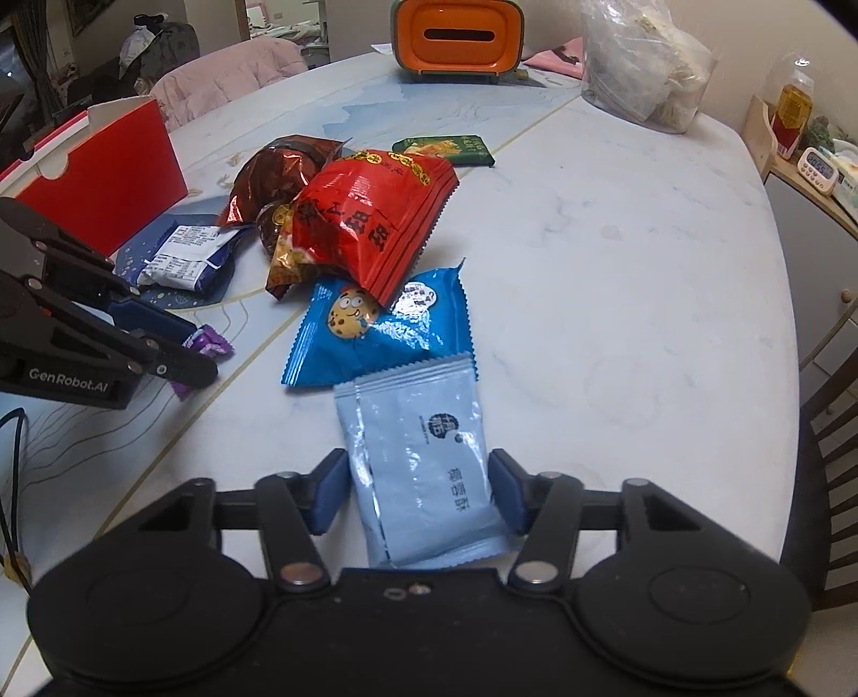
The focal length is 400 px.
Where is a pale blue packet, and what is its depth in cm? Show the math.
Location: (423, 472)
Edge pixels: (353, 481), (487, 452)
Size in pixels = sqrt((487 - 353)**2 + (481 - 452)**2) = 137 px
Actual size ~ 4.6 cm
Distance = focal length * actual size / size in pixels = 400 * 4.6 / 137 = 13.4 cm
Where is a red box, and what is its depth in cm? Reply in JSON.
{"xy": [102, 177], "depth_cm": 22.0}
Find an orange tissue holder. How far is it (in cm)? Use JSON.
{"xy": [456, 35], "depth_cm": 41.7}
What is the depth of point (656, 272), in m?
0.239
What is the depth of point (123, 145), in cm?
22.1
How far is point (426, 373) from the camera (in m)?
0.148
